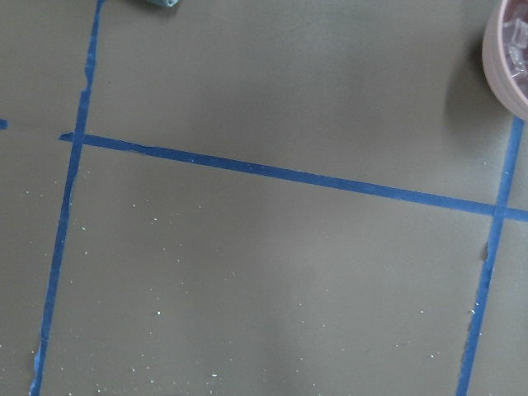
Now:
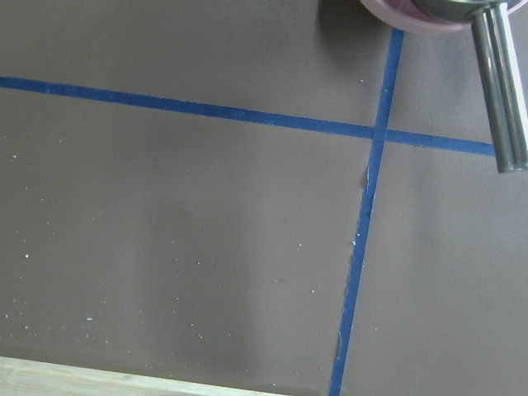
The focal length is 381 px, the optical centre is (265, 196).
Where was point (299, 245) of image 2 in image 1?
[421, 312]
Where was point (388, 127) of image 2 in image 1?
[508, 206]
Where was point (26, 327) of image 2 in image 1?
[152, 381]
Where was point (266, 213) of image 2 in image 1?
[391, 280]
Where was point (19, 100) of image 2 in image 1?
[163, 167]
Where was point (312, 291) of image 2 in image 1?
[431, 356]
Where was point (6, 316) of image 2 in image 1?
[132, 370]
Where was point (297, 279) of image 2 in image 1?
[417, 344]
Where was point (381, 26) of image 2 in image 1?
[503, 115]
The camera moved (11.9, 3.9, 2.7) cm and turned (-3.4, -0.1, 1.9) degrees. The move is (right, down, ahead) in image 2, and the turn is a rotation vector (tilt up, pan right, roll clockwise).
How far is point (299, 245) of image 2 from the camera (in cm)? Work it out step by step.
In image 1: (421, 312)
Lens distortion: small
Corrected for the turn = (421, 312) rotated by (3.4, 0.1, -1.9) degrees = (423, 283)
Disparity in x = 423 - 299 = 124 px
Pixels from centre = 423 - 265 = 158 px
Depth = (focal length * move right - pixels from centre * move ahead) / disparity = (381 * 11.9 - 158 * 2.7) / 124 = (4533.9 - 426.6) / 124 = 4107.3 / 124 = 33.1 cm
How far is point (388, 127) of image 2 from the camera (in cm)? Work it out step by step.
In image 1: (508, 206)
Lens distortion: small
Corrected for the turn = (508, 206) rotated by (3.4, 0.1, -1.9) degrees = (509, 175)
Disparity in x = 509 - 388 = 121 px
Pixels from centre = 509 - 265 = 244 px
Depth = (focal length * move right - pixels from centre * move ahead) / disparity = (381 * 11.9 - 244 * 2.7) / 121 = (4533.9 - 658.8) / 121 = 3875.1 / 121 = 32.0 cm
